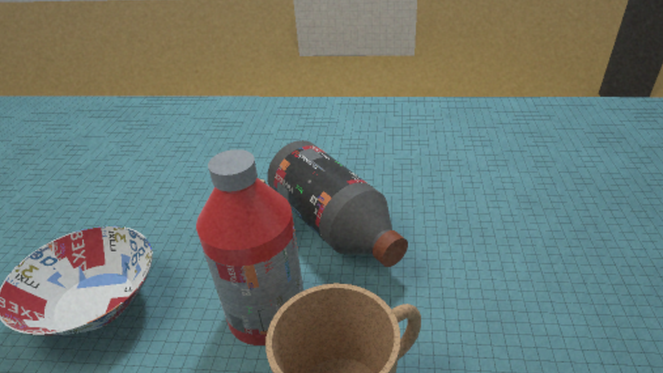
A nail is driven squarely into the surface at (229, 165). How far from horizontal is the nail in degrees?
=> 90
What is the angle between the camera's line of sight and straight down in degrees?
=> 53
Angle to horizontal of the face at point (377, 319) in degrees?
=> 86
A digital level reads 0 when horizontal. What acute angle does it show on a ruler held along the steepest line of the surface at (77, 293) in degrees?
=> 0
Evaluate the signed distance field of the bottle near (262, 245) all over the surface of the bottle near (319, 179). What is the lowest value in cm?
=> 4.1
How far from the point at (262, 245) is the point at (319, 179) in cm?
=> 13.8
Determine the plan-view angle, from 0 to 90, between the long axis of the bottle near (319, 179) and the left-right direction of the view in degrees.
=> 55
